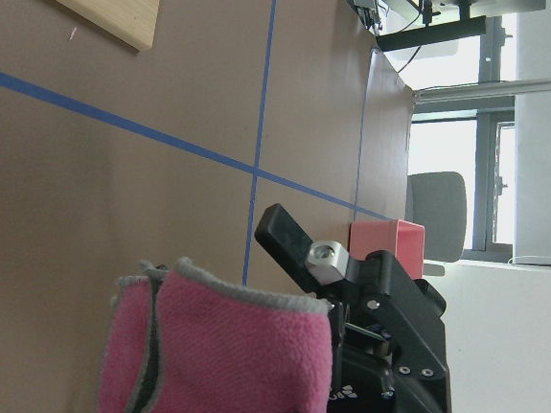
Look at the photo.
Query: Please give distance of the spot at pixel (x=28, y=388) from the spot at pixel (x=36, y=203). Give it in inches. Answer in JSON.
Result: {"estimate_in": 5.8}
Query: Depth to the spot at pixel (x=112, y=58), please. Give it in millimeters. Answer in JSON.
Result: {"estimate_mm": 414}
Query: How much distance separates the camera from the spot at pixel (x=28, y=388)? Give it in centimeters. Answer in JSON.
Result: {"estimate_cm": 35.4}
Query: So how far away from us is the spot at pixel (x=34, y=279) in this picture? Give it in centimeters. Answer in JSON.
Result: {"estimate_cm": 35.6}
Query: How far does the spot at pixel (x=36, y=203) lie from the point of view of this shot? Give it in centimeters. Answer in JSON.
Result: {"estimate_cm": 35.6}
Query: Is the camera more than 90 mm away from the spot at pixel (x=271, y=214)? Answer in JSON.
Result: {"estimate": true}
